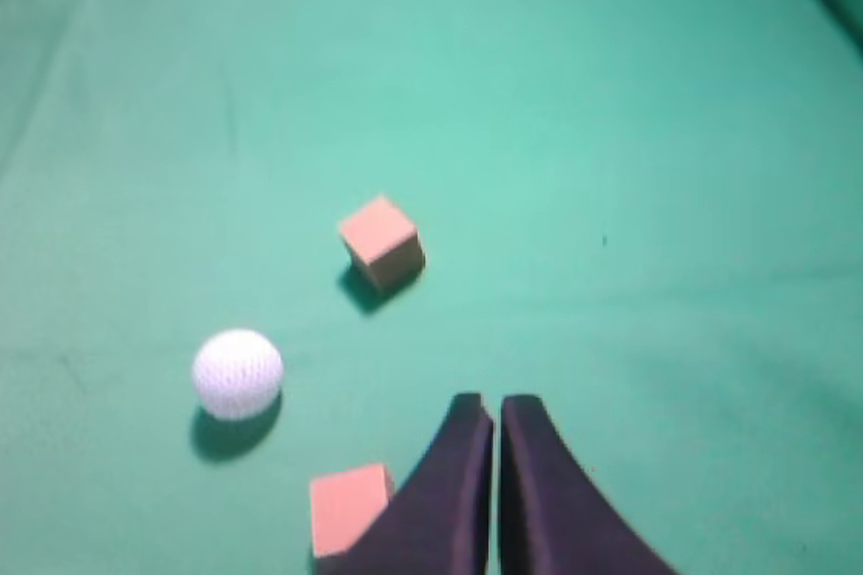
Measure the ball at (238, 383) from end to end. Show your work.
Physical span: about 3.9 cm
Edge pixels: (238, 330), (238, 420)
Apparent span = 420 - 330 = 90 px
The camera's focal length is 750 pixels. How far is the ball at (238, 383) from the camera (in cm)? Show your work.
Depth = focal length * physical span / apparent span = 750 * 3.9 / 90 = 32.5 cm
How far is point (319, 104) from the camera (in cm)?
48.7
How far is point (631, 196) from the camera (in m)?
0.414
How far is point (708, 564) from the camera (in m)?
0.299
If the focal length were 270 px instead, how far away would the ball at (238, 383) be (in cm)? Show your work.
Depth = focal length * physical span / apparent span = 270 * 3.9 / 90 = 11.7 cm
